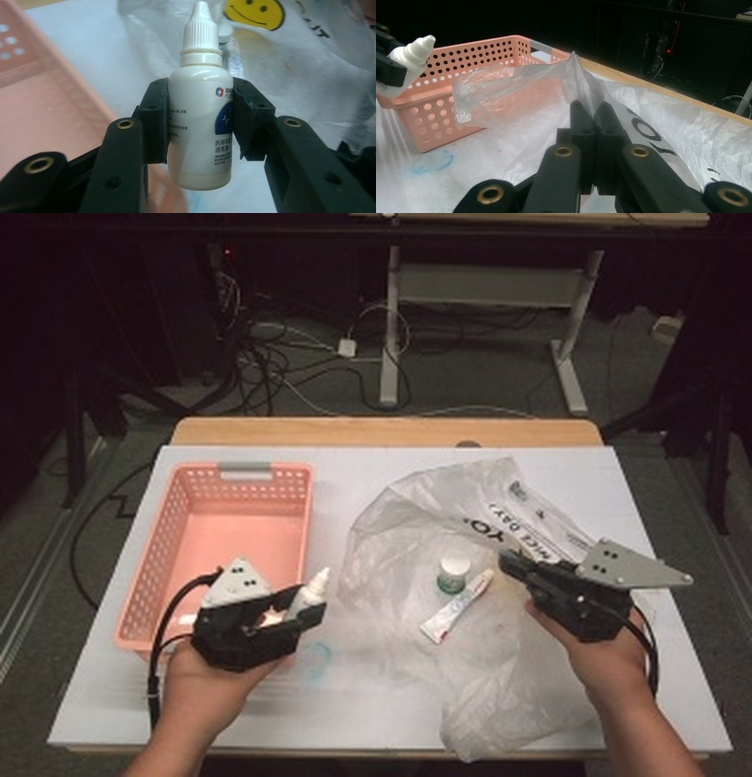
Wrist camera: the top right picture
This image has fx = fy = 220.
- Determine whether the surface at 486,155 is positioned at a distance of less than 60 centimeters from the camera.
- Yes
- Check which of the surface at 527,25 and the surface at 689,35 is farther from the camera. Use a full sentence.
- Of the surface at 527,25 and the surface at 689,35, the one with the larger depth is the surface at 689,35.
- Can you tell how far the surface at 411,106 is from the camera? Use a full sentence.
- By my estimate, the surface at 411,106 is 27.3 centimeters from the camera.
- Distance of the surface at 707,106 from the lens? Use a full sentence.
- The range from the camera to the surface at 707,106 is 45.4 centimeters.
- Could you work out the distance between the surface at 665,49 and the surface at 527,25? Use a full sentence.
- The surface at 665,49 and the surface at 527,25 sit about 130.2 centimeters from each other.
